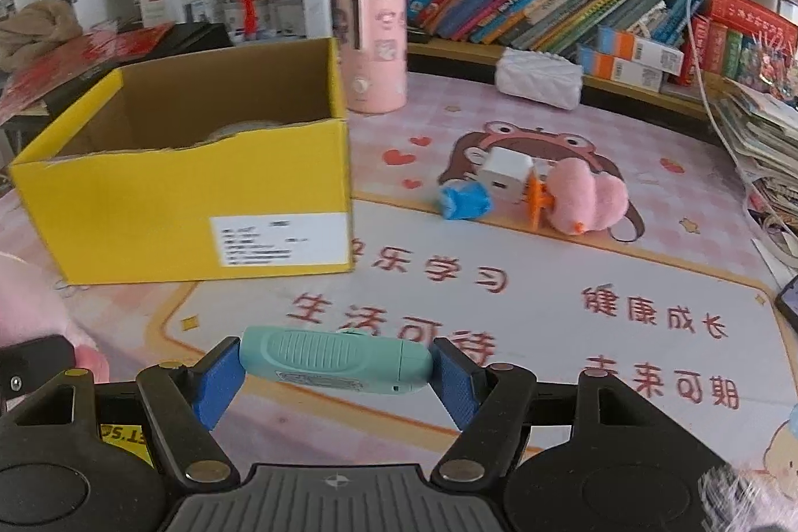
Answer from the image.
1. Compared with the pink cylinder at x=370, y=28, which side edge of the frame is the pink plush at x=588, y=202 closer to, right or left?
Right
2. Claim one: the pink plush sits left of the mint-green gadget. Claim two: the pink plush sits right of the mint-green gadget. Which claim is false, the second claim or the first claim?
The first claim
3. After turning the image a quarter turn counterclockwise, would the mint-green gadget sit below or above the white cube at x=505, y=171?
Below
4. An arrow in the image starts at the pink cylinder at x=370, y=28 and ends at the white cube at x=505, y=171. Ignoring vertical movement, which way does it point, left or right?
Right
